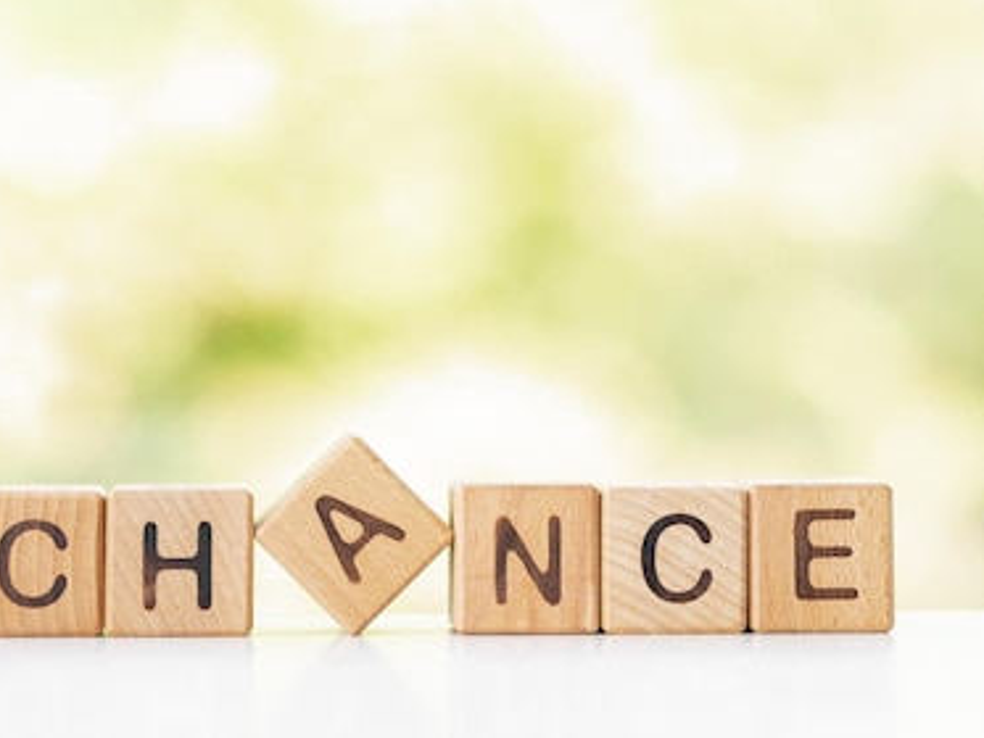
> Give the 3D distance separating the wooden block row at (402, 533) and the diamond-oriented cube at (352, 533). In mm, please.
Approx. 8 mm
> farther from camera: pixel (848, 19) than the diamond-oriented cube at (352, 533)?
Yes
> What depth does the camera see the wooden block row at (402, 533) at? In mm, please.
Approx. 585 mm
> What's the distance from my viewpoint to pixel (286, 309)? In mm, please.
Approx. 705 mm
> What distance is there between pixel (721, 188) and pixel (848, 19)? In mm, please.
Approx. 45 mm
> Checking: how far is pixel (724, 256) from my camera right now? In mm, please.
Approx. 710 mm
